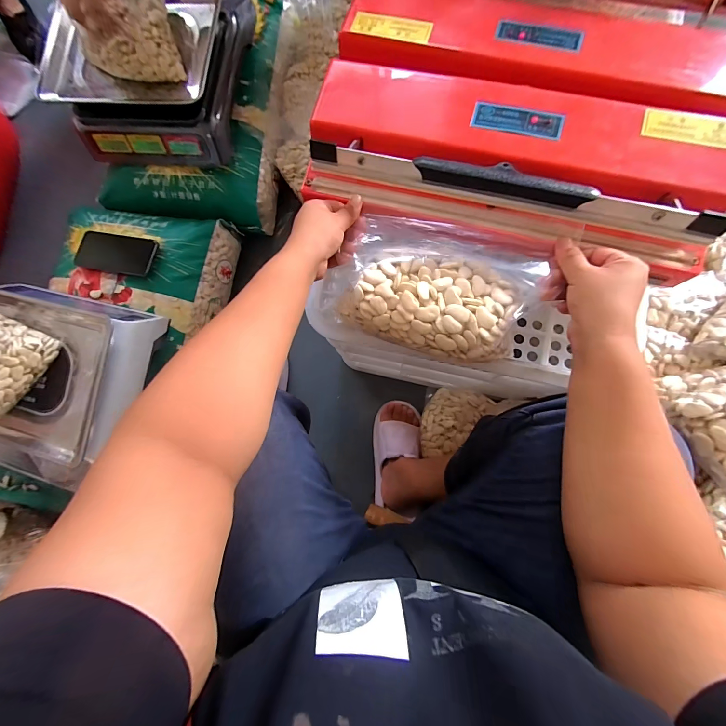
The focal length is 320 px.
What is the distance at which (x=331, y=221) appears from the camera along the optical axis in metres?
0.339

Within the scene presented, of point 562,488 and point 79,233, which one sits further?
point 79,233

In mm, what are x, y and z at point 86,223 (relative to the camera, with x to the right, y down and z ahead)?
(-599, -301, 699)

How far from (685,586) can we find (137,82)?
0.995 metres

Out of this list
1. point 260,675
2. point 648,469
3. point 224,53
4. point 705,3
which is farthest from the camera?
point 224,53

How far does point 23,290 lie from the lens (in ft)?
2.034

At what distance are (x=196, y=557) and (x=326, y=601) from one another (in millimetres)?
87

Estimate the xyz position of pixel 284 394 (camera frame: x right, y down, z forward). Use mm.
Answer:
(-90, 36, 372)

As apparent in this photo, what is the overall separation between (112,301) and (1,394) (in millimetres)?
232

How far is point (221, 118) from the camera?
65.0cm

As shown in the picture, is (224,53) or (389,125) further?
(224,53)

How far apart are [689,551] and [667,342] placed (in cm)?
27.9

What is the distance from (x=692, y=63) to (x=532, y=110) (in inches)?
6.65

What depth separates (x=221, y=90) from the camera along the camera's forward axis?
0.643 metres

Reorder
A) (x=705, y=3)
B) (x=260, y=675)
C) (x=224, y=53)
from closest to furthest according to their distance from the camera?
(x=260, y=675), (x=705, y=3), (x=224, y=53)

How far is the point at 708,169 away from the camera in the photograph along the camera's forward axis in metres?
0.307

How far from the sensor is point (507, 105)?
1.097ft

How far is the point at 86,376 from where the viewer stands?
1.698ft

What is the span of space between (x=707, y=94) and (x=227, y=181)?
75.6cm

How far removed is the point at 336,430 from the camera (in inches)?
28.16

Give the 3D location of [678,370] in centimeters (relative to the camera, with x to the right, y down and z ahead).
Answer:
(38.8, 0.9, 39.7)

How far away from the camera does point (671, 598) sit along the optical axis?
0.710ft

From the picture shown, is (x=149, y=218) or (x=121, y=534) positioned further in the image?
(x=149, y=218)
